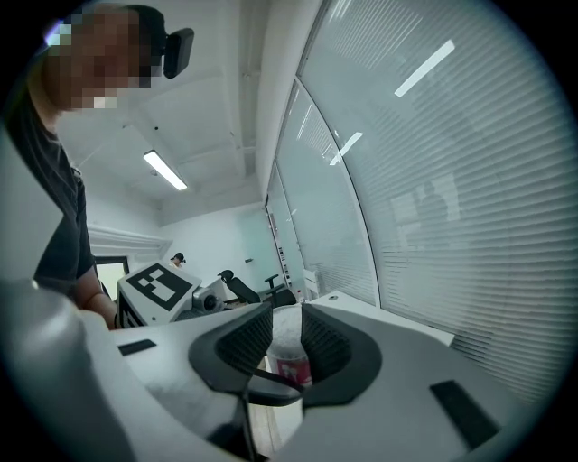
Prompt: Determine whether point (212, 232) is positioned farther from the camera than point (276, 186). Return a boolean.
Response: True

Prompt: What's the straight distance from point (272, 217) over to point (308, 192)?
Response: Around 2.56m.

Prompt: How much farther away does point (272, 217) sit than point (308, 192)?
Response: About 2.48m.

